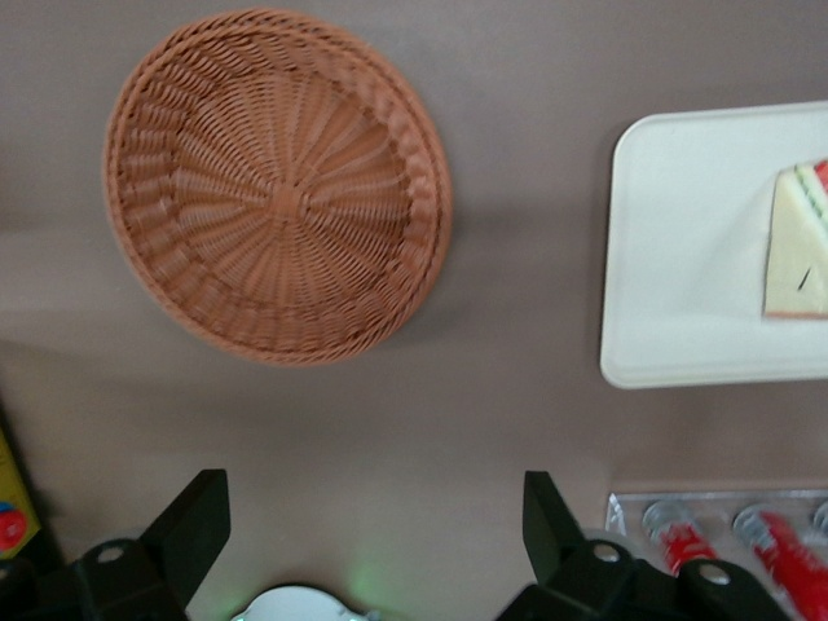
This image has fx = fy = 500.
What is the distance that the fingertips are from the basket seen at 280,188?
Roughly 0.35 metres.
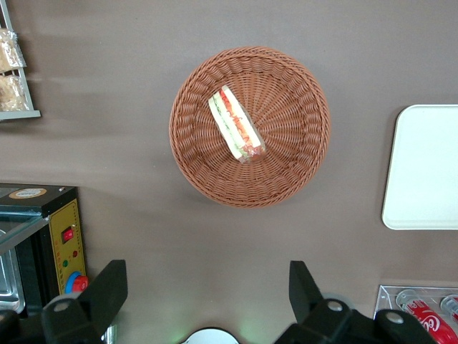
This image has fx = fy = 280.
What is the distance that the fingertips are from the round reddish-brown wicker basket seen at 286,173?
Roughly 0.42 metres.
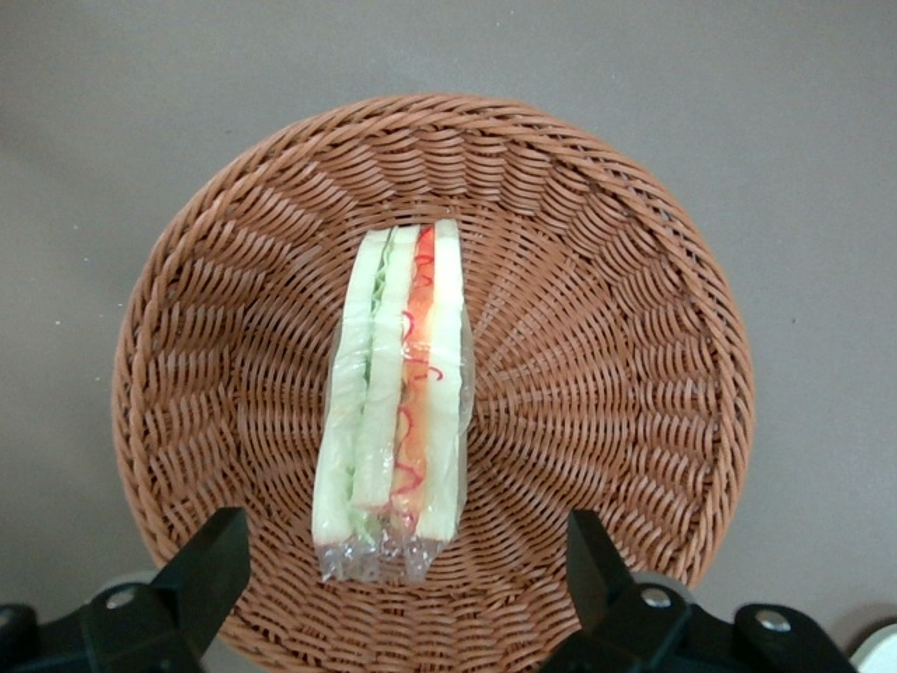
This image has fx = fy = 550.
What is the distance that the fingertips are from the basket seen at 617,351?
Roughly 0.16 metres.
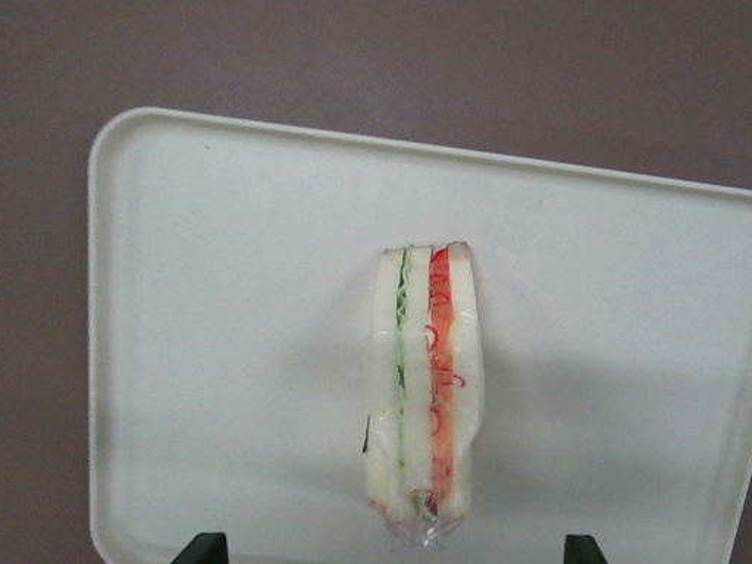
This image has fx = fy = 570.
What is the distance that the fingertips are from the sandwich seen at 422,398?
Roughly 0.09 metres.
